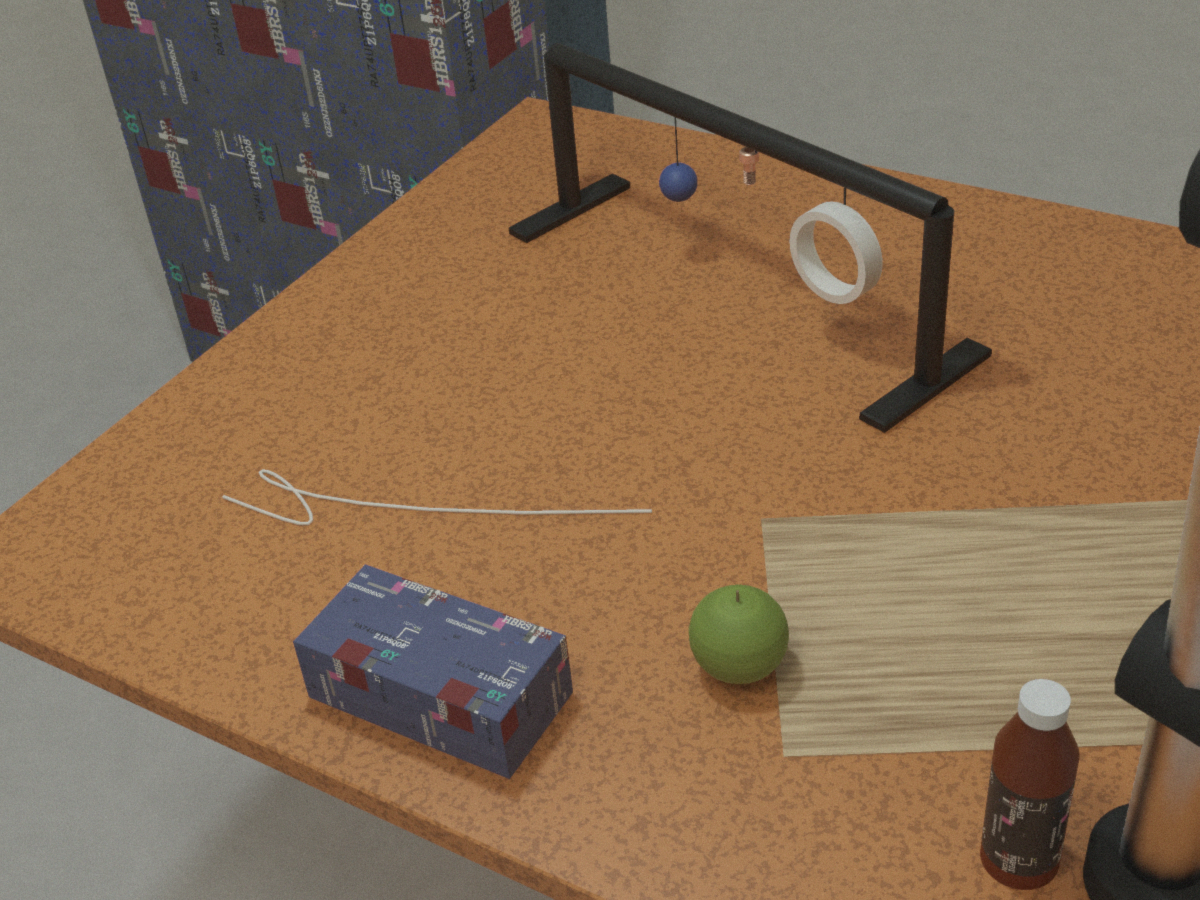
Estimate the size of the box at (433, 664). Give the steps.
True span ≈ 19.9 cm
Edge pixels: (316, 617), (556, 714)
Apparent span = sqrt((556 - 316)^2 + (714 - 617)^2) = 259 px
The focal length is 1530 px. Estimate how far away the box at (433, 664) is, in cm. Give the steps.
Distance = focal length * true span / apparent span = 1530 * 19.9 / 259 = 117.6 cm
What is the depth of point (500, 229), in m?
1.732
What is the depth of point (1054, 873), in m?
1.018
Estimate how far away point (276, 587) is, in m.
1.299
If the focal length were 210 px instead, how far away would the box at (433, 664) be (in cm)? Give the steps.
Distance = focal length * true span / apparent span = 210 * 19.9 / 259 = 16.1 cm
